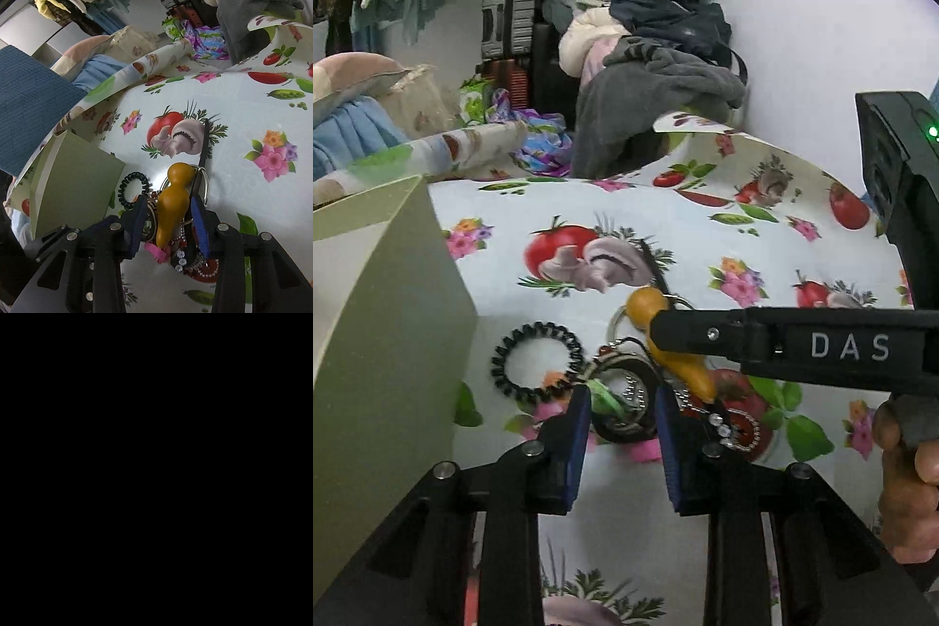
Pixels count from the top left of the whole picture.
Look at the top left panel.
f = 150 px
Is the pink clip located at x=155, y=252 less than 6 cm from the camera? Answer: no
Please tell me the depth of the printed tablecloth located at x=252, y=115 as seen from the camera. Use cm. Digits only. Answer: 14
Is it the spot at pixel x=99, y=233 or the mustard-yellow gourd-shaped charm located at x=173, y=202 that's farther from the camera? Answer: mustard-yellow gourd-shaped charm located at x=173, y=202
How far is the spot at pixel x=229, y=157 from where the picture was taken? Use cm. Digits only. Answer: 14
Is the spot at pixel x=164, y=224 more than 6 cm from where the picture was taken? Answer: yes
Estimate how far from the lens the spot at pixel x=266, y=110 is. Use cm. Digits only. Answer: 13
